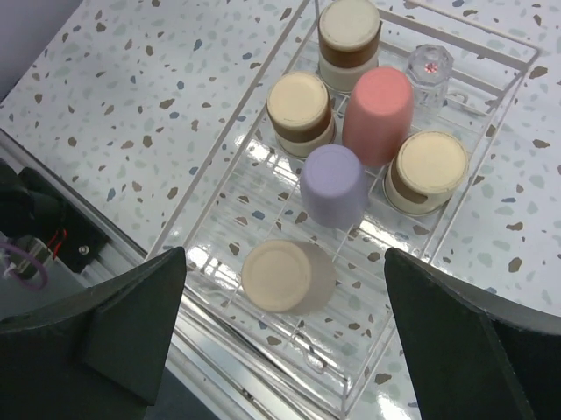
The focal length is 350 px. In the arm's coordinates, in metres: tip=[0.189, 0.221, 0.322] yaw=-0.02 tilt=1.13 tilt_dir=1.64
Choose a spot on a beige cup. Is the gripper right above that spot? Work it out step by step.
Beige cup: pixel (289, 276)
Where the gripper would land: (317, 278)
Offset right in the picture ≈ -0.021 m
Offset up in the picture ≈ 0.002 m
Picture right, in the arm's axes = (cos(yaw), sin(yaw)) = (cos(-0.02), sin(-0.02)) = (1.000, -0.020)
Picture up, in the arm's axes = (-sin(yaw), cos(yaw)) = (0.020, 1.000)
Move = offset right * picture right + offset up * picture up = -0.021 * (1.000, -0.020) + 0.002 * (0.020, 1.000) = (-0.021, 0.002) m
Target = tip + move = (0.189, 0.221) + (-0.021, 0.002) = (0.168, 0.223) m
Length of the move = sqrt((-0.021)^2 + 0.002^2) = 0.021 m
Lined up (within 0.02 m)? 0.021 >= 0.02, so no
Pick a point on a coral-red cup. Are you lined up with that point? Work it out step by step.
Coral-red cup: pixel (379, 115)
Where the gripper would land: (317, 278)
Offset right in the picture ≈ 0.060 m
Offset up in the picture ≈ 0.149 m
Picture right, in the arm's axes = (cos(yaw), sin(yaw)) = (cos(-0.02), sin(-0.02)) = (1.000, -0.020)
Picture up, in the arm's axes = (-sin(yaw), cos(yaw)) = (0.020, 1.000)
Move = offset right * picture right + offset up * picture up = 0.060 * (1.000, -0.020) + 0.149 * (0.020, 1.000) = (0.063, 0.148) m
Target = tip + move = (0.189, 0.221) + (0.063, 0.148) = (0.252, 0.369) m
Length of the move = sqrt(0.063^2 + 0.148^2) = 0.161 m
Lined up (within 0.02 m)? 0.161 >= 0.02, so no
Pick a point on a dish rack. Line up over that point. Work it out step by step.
Dish rack: pixel (318, 358)
Where the gripper would land: (317, 278)
Offset right in the picture ≈ -0.015 m
Offset up in the picture ≈ -0.088 m
Picture right, in the arm's axes = (cos(yaw), sin(yaw)) = (cos(-0.02), sin(-0.02)) = (1.000, -0.020)
Picture up, in the arm's axes = (-sin(yaw), cos(yaw)) = (0.020, 1.000)
Move = offset right * picture right + offset up * picture up = -0.015 * (1.000, -0.020) + (-0.088) * (0.020, 1.000) = (-0.017, -0.088) m
Target = tip + move = (0.189, 0.221) + (-0.017, -0.088) = (0.172, 0.133) m
Length of the move = sqrt((-0.017)^2 + (-0.088)^2) = 0.090 m
Lined up before moving (within 0.02 m)? 0.090 >= 0.02, so no
